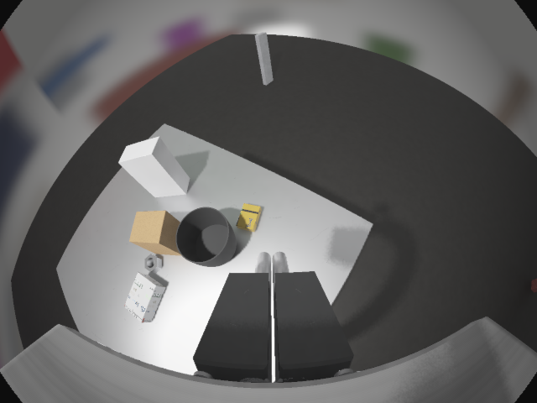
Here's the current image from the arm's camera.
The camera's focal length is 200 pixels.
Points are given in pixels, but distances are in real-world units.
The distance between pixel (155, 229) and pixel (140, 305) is 18.0 centimeters.
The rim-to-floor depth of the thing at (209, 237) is 7.2 centimeters.
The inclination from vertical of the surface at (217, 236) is 90 deg.
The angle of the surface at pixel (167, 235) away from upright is 0 deg.
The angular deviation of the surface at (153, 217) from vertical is 90 deg.
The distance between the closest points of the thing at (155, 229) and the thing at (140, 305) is 5.7 centimeters.
